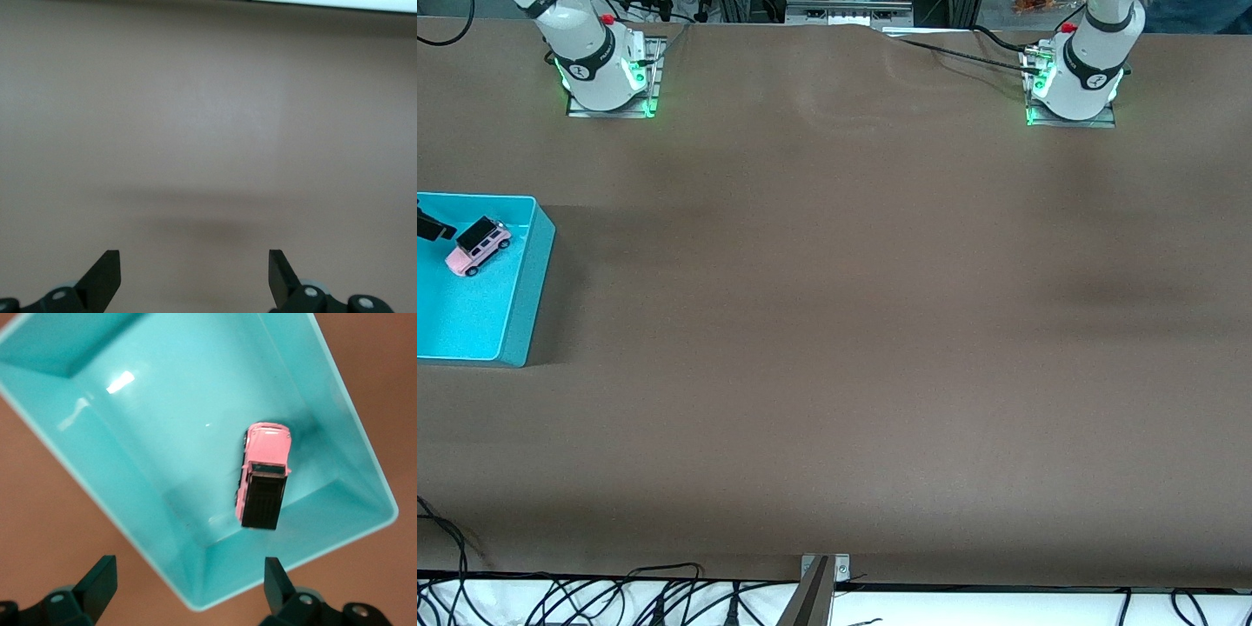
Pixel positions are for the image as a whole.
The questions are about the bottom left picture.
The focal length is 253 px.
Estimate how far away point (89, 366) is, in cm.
28.5
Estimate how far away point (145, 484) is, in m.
0.32
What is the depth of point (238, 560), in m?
0.31
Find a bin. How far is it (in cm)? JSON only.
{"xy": [98, 464], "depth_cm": 26.0}
